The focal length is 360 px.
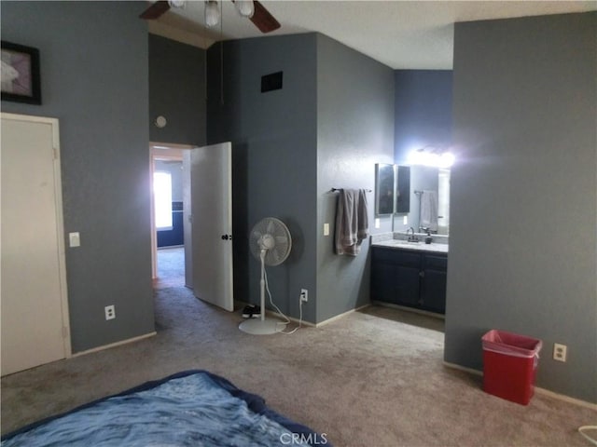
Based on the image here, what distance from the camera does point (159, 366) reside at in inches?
111

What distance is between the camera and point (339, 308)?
3.95 meters

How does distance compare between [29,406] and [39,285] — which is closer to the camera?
[29,406]

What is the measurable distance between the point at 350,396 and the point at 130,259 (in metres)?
2.23

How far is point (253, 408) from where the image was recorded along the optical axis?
6.89 ft

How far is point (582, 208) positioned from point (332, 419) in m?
2.08

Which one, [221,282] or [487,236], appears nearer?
[487,236]

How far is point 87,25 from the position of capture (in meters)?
2.94

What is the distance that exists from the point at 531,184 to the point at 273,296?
265 centimetres

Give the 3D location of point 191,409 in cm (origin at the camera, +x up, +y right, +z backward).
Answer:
(-104, -59, -201)

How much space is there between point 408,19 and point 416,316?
2977mm

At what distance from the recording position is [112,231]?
316 centimetres

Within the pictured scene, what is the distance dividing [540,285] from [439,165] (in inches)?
91.1

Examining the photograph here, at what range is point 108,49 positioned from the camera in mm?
3059

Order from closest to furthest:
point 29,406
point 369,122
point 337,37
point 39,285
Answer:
1. point 29,406
2. point 39,285
3. point 337,37
4. point 369,122

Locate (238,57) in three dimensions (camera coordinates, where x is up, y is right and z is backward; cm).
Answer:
(190, -69, -413)

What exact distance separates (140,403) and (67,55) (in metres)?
2.65

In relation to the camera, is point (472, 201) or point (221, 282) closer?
point (472, 201)

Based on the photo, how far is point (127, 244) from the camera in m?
3.26

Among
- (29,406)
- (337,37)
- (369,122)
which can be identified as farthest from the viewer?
(369,122)

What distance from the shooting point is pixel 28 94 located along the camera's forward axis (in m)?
2.67

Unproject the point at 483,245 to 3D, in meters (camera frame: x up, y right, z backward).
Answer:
(-0.16, 1.38, -2.70)

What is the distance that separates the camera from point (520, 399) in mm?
2354
